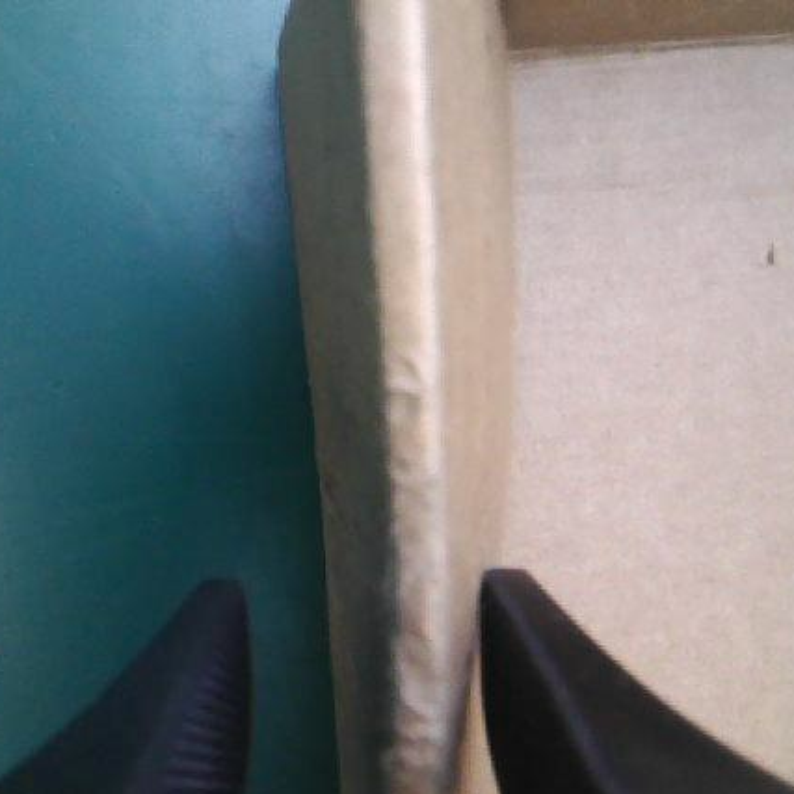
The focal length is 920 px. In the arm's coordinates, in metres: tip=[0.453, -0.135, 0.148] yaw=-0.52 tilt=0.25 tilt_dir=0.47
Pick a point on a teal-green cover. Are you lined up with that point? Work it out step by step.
Teal-green cover: pixel (39, 417)
Where the gripper would land: (365, 641)
Offset right in the image ≈ -0.052 m
Offset up in the image ≈ 0.021 m
Image right, in the arm's axes = (cos(yaw), sin(yaw)) = (cos(-0.52), sin(-0.52)) = (0.868, -0.497)
Image up, in the arm's axes = (-sin(yaw), cos(yaw)) = (0.497, 0.868)
Move = offset right × image right + offset up × image up = -0.052 × (0.868, -0.497) + 0.021 × (0.497, 0.868) = (-0.035, 0.044) m
Goal = tip + move = (0.453, -0.135) + (-0.035, 0.044) = (0.418, -0.091) m
Distance to move = √((-0.035)² + 0.044²) = 0.056 m
Lined up (within 0.02 m)? 0.056 ≥ 0.02, so no
